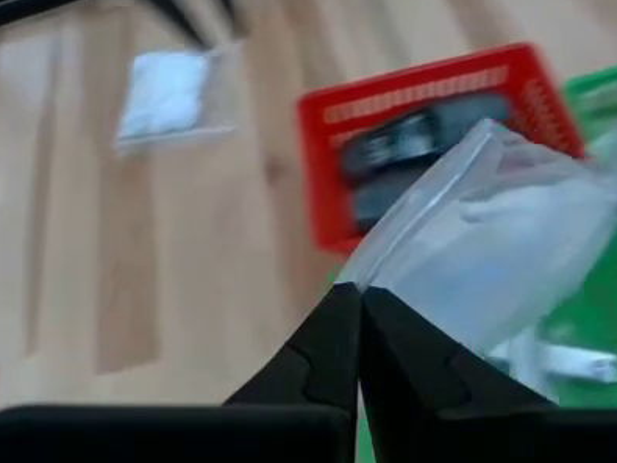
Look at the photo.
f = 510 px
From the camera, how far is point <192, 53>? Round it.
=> 43 centimeters.
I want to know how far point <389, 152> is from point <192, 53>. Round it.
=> Around 21 centimeters, point to point.
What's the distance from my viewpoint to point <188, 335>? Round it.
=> Roughly 33 centimeters from the viewpoint.
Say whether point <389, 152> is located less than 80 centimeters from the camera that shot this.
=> yes
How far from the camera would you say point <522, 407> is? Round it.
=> Looks like 6 centimeters.
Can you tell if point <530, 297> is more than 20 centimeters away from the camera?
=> no
